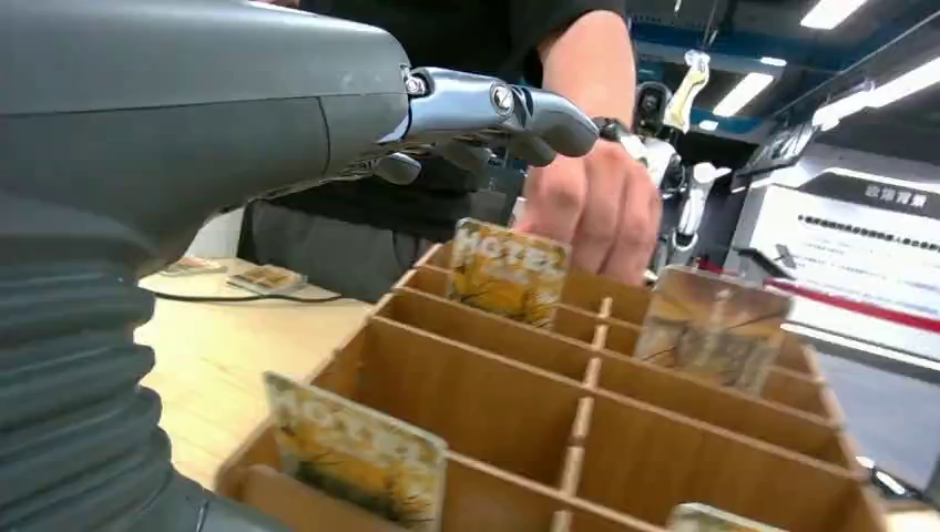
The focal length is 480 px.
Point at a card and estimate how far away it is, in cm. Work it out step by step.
Position in the image: (507, 263)
Edge pixels: (452, 258), (562, 287)
Span in the image = √((562 − 452)² + (287 − 258)²) = 114 px
Physical span ≈ 5.1 cm
Depth = focal length × physical span / span in the image = 480 × 5.1 / 114 = 21.5 cm
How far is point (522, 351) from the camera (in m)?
0.210
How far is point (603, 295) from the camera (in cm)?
24.5
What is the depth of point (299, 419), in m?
0.131
